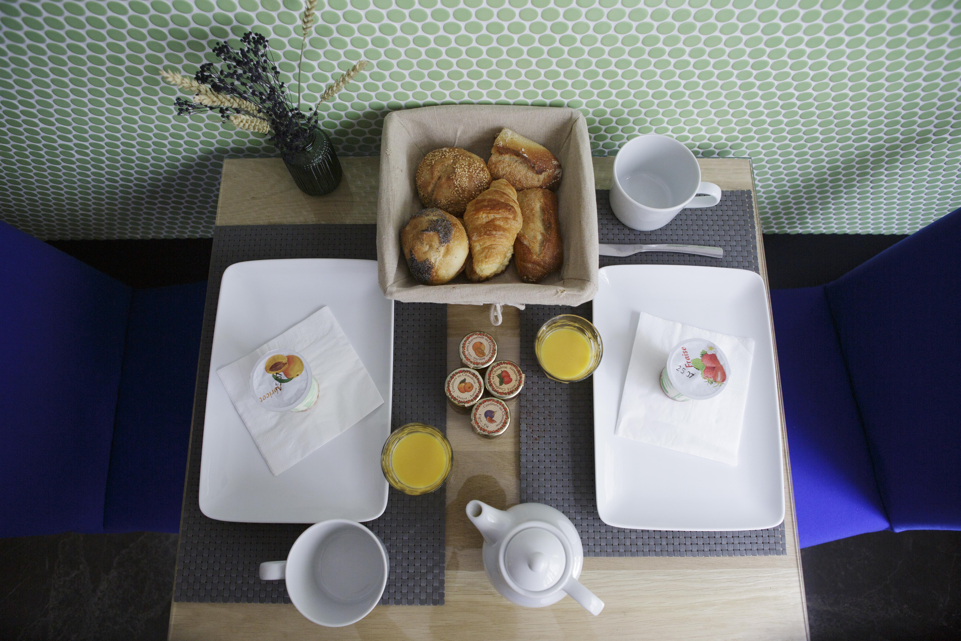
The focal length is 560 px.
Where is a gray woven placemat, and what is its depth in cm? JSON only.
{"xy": [413, 398], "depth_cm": 67.2}
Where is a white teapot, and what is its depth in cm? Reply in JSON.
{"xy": [532, 554], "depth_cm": 52.8}
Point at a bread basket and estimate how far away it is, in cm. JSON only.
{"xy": [479, 141], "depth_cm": 70.8}
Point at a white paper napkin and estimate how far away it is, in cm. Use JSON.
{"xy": [331, 400], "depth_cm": 66.1}
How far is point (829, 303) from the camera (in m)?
0.881
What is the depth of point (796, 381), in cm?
85.6
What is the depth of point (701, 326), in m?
0.695
